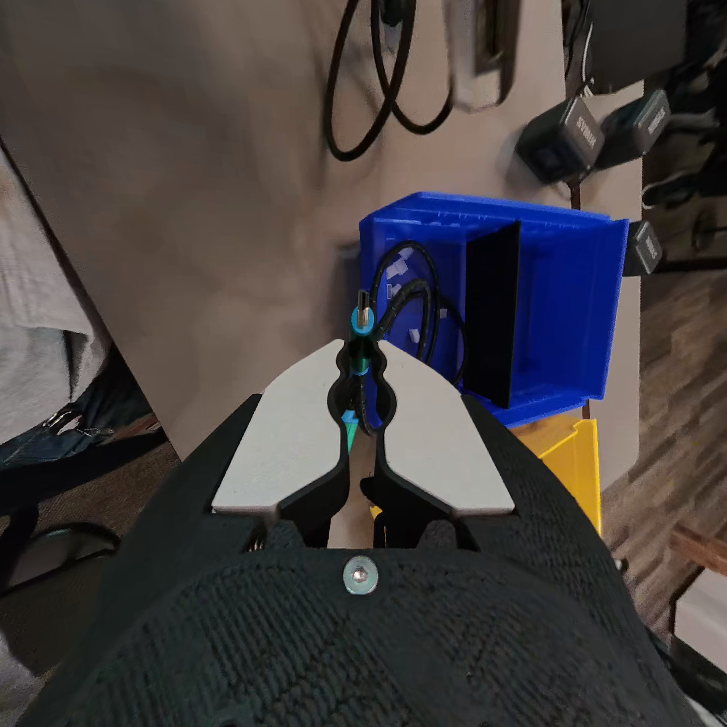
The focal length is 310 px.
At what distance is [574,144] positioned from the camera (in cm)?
34.2

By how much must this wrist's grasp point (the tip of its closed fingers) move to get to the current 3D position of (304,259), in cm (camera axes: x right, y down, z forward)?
(-5.7, -9.5, 15.7)

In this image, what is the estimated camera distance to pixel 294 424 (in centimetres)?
8.4

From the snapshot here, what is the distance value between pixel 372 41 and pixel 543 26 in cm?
24.1

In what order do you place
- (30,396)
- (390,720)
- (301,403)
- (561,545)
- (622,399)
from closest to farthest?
(390,720) < (561,545) < (301,403) < (30,396) < (622,399)

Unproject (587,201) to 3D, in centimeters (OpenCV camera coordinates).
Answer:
(33.3, -24.1, 45.3)

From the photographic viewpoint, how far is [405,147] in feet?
1.059

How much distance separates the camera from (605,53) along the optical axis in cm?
42.4

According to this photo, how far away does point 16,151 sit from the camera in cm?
20.9

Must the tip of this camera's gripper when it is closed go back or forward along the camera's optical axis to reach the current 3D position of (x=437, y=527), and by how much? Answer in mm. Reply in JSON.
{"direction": "back", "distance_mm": 85}

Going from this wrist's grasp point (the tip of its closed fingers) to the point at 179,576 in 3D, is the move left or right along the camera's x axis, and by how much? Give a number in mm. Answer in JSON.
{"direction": "left", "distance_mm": 31}

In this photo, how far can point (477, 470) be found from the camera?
7.2cm

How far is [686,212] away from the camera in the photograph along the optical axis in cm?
186.5

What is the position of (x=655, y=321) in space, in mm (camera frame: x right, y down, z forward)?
(1868, -268, 1950)

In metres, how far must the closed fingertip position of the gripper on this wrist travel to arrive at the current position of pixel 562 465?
0.445

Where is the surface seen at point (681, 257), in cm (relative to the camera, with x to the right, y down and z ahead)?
(202.2, -67.5, 193.8)

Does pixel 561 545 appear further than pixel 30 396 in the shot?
No

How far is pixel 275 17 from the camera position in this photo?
0.838ft

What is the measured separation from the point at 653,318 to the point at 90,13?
104.62 inches

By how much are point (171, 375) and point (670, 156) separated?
262.5cm

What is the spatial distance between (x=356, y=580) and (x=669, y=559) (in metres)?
4.272

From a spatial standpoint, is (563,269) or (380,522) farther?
(563,269)

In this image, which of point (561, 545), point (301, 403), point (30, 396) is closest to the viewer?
point (561, 545)

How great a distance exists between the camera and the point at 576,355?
1.301 ft

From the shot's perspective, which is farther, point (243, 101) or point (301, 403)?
point (243, 101)

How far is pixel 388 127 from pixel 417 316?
19.7cm

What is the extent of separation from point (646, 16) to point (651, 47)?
0.115 ft
